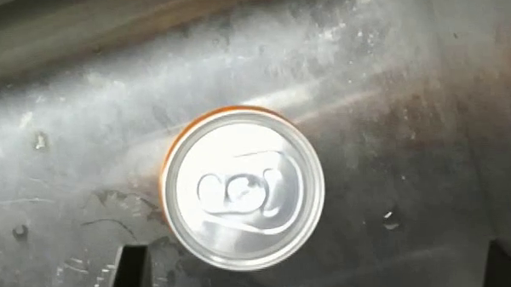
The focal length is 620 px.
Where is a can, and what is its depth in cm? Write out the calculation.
Location: (243, 175)
Opposite edges: (160, 188), (324, 188)
Size in the image = 324 - 160 = 164 px
True size ≈ 5.5 cm
Depth = focal length · true size / size in the image = 620 · 5.5 / 164 = 20.8 cm
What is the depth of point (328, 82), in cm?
29.1
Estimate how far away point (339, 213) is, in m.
0.30
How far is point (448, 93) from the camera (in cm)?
27.2
